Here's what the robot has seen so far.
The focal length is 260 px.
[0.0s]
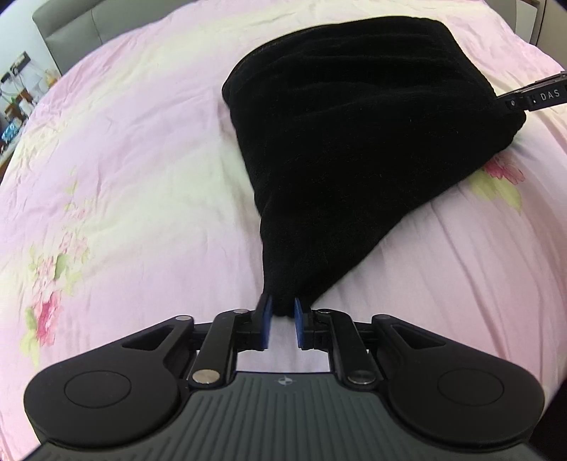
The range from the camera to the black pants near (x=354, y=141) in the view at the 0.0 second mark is 0.168 meters.
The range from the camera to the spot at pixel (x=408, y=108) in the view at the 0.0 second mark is 0.162 meters.
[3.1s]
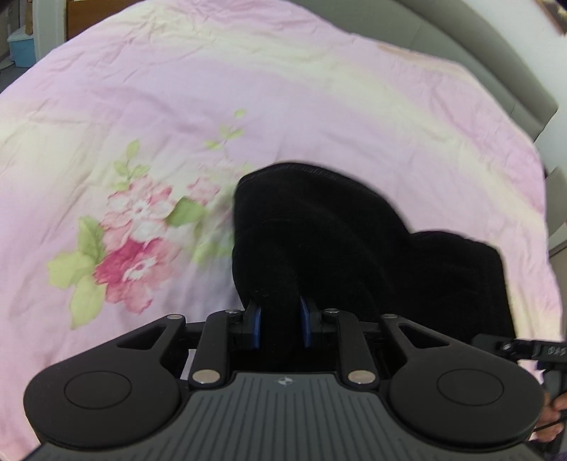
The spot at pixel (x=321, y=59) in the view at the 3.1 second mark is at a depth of 0.508 meters.
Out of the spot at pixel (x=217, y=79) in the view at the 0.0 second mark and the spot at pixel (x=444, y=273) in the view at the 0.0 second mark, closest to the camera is the spot at pixel (x=444, y=273) in the view at the 0.0 second mark.
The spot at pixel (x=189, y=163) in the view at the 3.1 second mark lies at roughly 0.264 meters from the camera.
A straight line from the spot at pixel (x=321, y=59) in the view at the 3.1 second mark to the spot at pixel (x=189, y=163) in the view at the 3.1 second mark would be 0.458 meters long.
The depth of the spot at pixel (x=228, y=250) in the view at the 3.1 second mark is 0.238 meters.
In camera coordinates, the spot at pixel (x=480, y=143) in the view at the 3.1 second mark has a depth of 0.674 meters.
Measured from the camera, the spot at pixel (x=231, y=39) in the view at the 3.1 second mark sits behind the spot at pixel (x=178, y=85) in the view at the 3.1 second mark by 0.116 meters.
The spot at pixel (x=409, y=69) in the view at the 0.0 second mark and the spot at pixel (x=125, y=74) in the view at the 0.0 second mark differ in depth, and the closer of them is the spot at pixel (x=409, y=69) in the view at the 0.0 second mark.
